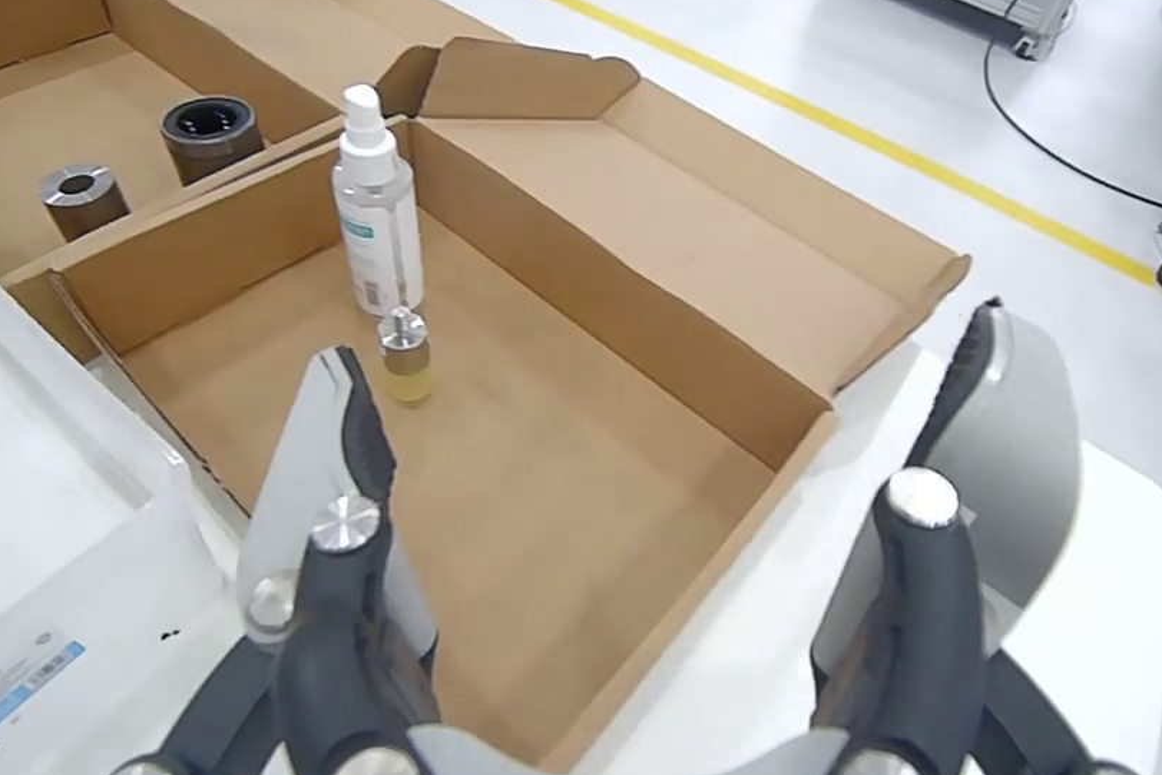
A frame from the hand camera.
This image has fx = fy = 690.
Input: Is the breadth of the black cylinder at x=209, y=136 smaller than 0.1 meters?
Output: yes
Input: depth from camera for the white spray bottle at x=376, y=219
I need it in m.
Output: Its depth is about 0.352 meters.
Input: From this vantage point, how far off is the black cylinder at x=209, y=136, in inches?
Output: Looks like 15.0 inches.
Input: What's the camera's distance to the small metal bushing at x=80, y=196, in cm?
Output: Roughly 36.6 centimeters from the viewpoint.
